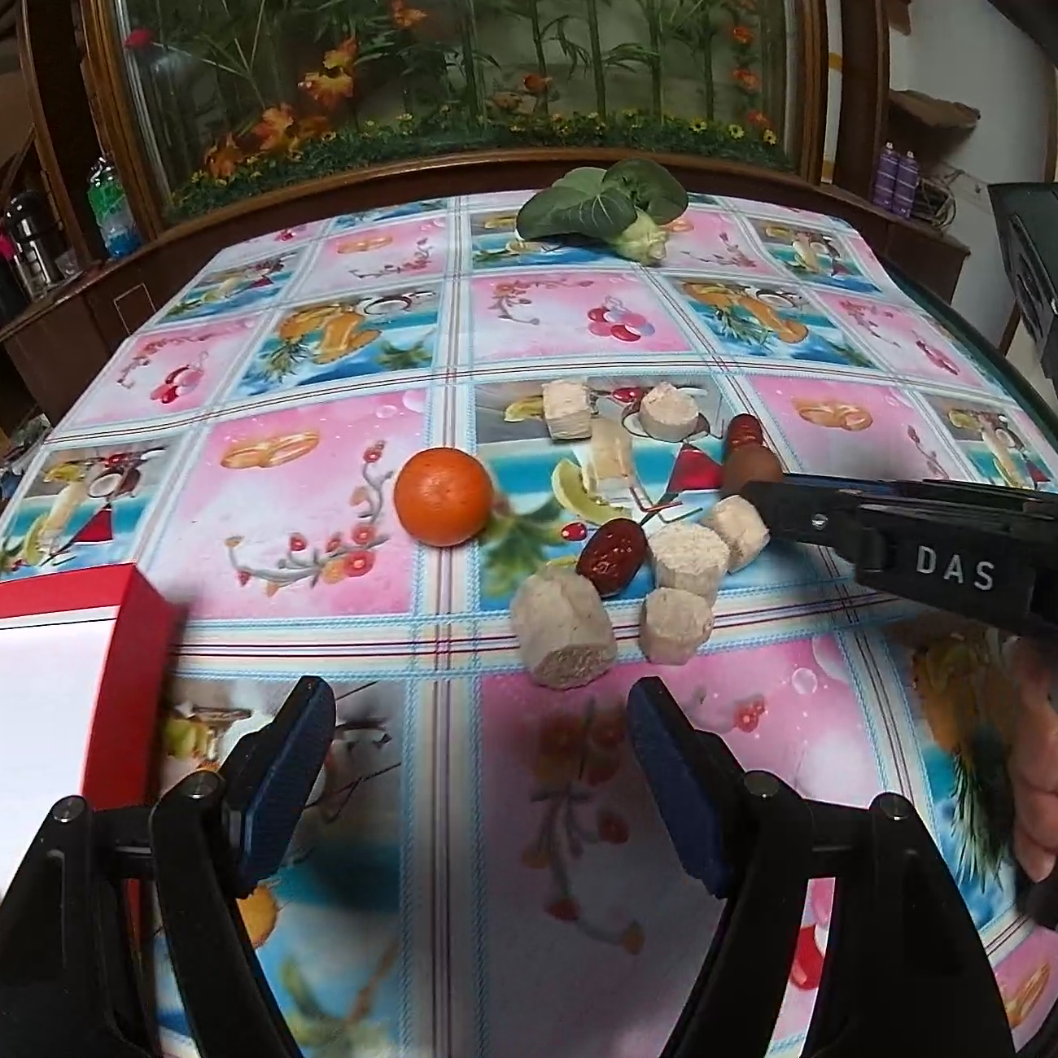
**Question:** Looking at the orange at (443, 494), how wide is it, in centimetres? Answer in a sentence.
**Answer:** The true width of the orange at (443, 494) is 3.3 centimetres.

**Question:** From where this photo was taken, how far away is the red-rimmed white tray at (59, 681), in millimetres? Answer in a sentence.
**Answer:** From the lens, the red-rimmed white tray at (59, 681) is about 141 millimetres away.

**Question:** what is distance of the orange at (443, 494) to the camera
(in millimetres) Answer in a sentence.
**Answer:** The camera is separated from the orange at (443, 494) by 161 millimetres.

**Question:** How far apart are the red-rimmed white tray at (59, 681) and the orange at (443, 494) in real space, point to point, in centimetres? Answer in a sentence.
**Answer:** The direct distance between the red-rimmed white tray at (59, 681) and the orange at (443, 494) works out to 17.0 centimetres.

